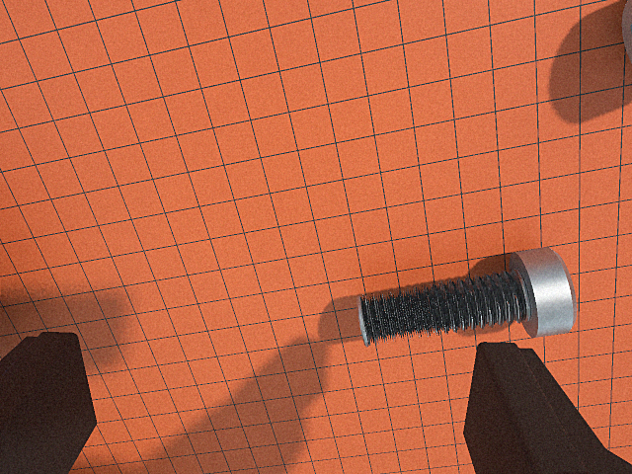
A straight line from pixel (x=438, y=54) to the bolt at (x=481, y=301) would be 6.8 centimetres long.
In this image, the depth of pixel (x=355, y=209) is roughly 14.9 centimetres.
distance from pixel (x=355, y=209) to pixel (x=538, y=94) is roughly 5.8 centimetres
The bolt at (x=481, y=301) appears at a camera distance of 14.2 centimetres.
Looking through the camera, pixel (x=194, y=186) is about 14.8 centimetres away.
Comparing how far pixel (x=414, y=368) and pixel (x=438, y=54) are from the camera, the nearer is pixel (x=438, y=54).
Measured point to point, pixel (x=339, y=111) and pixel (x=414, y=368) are 9.2 centimetres apart.
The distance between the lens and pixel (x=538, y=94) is 13.3 centimetres.
